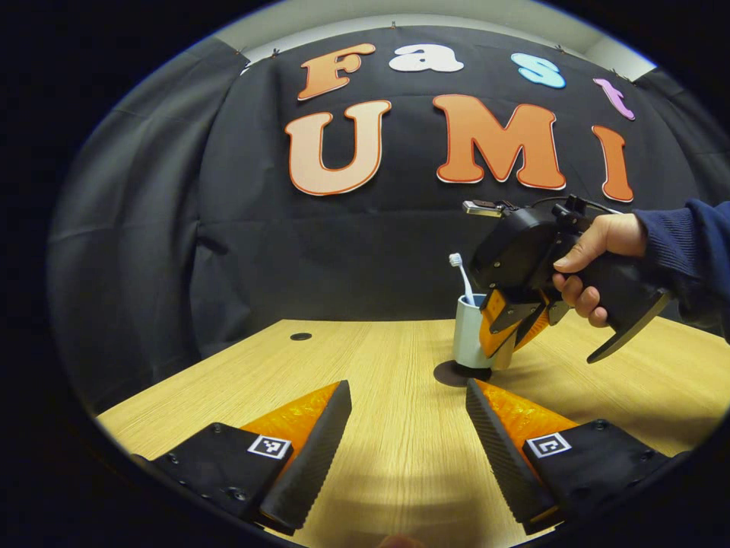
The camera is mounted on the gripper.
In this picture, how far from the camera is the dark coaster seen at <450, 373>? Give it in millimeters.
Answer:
361 millimeters
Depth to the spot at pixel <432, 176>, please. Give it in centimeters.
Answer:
56.3 centimeters
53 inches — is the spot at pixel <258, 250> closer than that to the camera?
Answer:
yes
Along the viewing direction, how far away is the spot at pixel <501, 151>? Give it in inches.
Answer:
19.5 inches
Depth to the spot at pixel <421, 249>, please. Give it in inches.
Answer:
24.3 inches
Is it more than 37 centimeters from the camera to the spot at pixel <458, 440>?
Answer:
no
